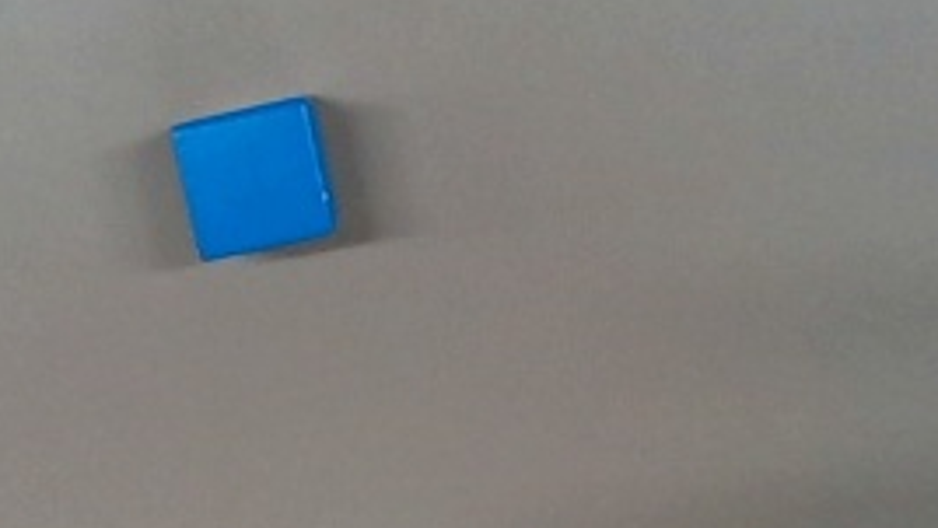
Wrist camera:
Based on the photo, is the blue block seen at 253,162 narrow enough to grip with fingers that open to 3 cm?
Nope.
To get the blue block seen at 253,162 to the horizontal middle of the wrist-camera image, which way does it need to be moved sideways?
Right.
